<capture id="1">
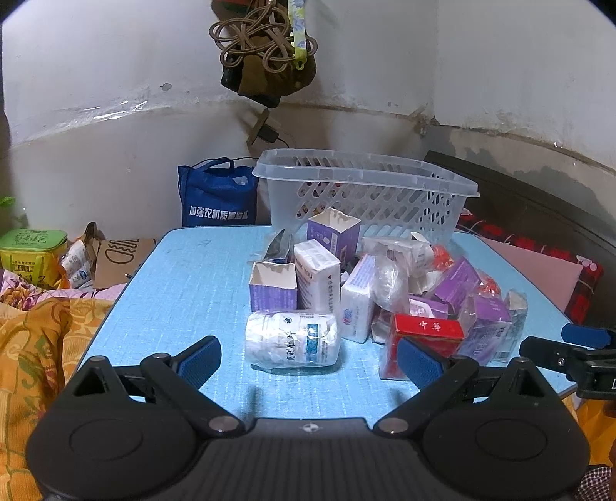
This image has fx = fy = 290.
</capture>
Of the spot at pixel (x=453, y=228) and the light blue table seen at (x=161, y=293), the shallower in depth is the light blue table seen at (x=161, y=293).
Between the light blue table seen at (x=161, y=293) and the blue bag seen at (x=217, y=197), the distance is 24.0 in.
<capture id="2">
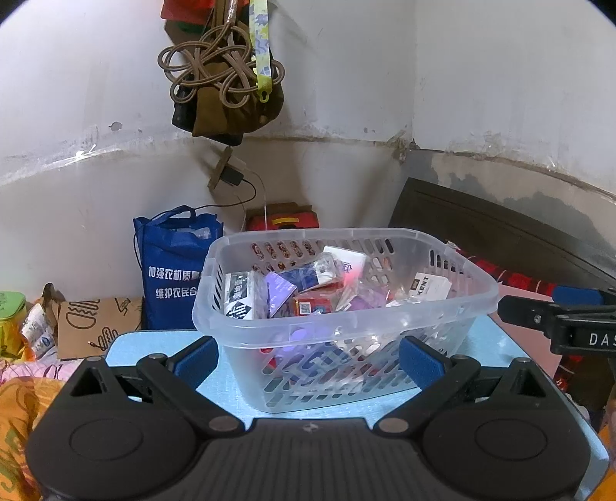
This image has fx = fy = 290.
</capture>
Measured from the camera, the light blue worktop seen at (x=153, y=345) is 13.2 in away.
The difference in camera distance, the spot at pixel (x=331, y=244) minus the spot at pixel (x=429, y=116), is -27.5 in.
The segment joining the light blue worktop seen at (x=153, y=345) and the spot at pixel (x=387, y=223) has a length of 46.7 in.
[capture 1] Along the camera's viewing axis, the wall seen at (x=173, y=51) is 25.6 in out.
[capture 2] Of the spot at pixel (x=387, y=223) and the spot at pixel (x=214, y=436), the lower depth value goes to the spot at pixel (x=214, y=436).
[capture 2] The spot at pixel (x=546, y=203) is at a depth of 28.7 in.
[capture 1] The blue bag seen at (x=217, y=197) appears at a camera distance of 33.1 in.
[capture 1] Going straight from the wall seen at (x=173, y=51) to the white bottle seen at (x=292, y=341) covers 38.8 in.
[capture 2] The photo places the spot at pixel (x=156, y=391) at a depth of 2.9 in.
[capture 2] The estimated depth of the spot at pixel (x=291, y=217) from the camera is 40.1 in.
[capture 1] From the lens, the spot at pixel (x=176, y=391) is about 2.9 in away.
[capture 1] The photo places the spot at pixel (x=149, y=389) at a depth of 3.3 in.
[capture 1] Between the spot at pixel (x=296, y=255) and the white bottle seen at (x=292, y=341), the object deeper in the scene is the spot at pixel (x=296, y=255).
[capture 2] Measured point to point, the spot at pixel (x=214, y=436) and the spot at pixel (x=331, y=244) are 12.8 in apart.
